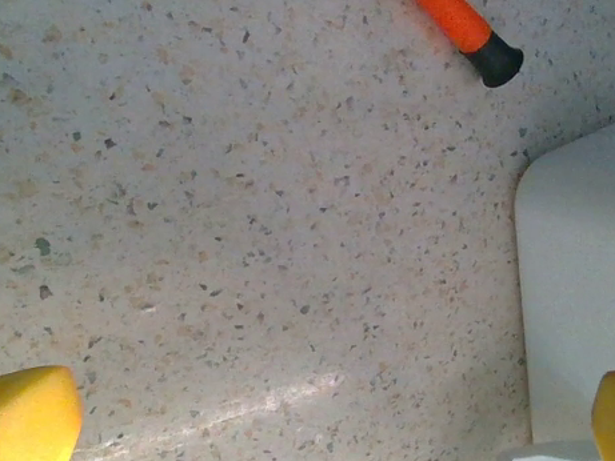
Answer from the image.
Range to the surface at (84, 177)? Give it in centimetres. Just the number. 13
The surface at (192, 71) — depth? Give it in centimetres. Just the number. 13
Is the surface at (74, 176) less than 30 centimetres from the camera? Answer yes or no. Yes
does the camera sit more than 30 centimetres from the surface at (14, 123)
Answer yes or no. No
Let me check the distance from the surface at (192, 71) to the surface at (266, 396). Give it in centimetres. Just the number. 10
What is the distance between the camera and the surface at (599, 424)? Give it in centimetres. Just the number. 9
